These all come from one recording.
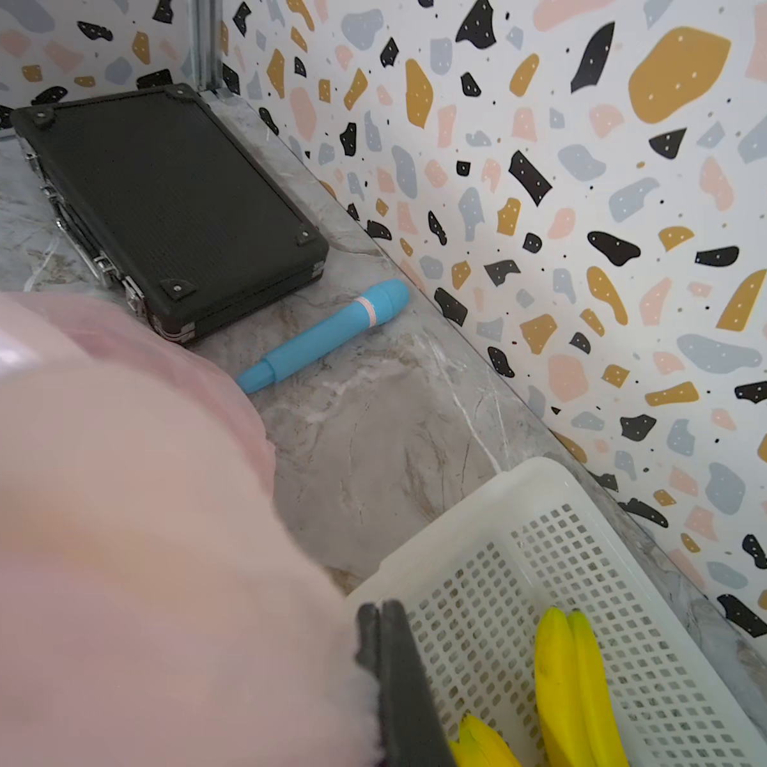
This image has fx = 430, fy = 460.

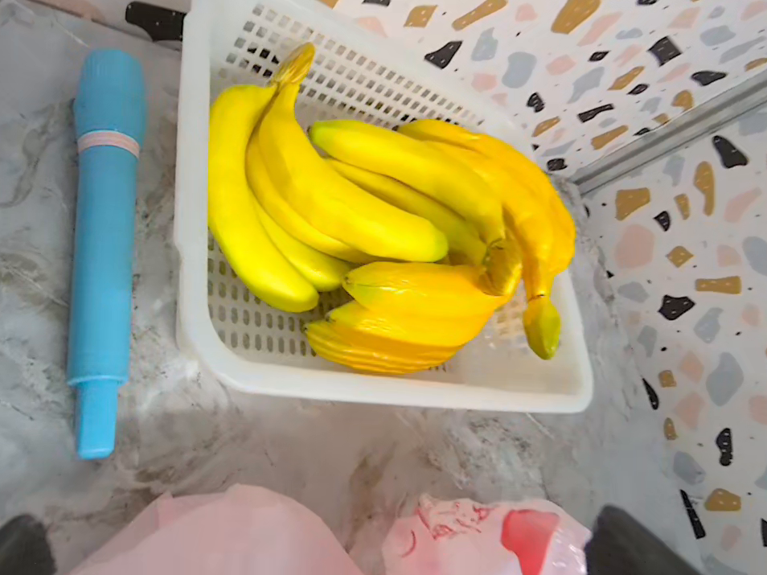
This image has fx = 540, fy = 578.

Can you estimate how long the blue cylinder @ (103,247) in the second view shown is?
Around 228 mm

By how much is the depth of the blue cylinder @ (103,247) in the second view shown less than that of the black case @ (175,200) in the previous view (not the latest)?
150 mm

